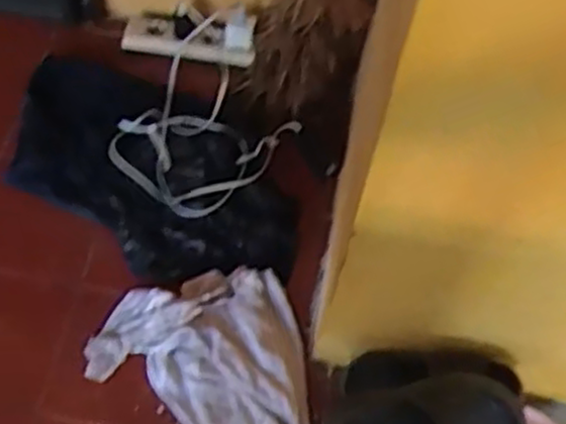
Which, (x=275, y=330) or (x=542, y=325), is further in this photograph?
(x=275, y=330)

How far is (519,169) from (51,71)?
990mm

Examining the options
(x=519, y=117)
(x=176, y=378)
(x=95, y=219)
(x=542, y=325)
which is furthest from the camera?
(x=95, y=219)

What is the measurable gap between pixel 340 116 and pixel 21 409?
67.1 centimetres

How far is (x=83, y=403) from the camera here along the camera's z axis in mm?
1127

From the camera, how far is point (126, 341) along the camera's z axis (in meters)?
1.161

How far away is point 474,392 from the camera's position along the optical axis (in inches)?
36.80

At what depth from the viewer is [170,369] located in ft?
3.733

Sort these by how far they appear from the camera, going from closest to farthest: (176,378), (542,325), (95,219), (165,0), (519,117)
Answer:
(519,117), (542,325), (176,378), (95,219), (165,0)

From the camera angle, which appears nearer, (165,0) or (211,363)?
(211,363)

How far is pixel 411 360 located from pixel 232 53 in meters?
0.654

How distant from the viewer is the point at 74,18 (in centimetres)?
144.7

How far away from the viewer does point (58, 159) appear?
130.5 centimetres

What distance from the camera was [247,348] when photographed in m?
1.149

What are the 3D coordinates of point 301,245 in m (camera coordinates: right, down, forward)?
(0.032, 0.057, 1.306)

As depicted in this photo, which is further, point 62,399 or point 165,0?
point 165,0

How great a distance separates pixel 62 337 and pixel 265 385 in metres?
0.332

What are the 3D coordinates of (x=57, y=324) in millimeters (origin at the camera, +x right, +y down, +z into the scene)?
(-352, 176, 1197)

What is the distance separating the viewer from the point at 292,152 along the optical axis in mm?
1334

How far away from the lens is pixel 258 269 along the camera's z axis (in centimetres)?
120.6

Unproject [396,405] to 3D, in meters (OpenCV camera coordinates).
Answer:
(0.140, 0.238, 0.950)

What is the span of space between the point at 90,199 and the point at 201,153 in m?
0.203

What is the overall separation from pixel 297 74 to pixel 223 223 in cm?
28.5
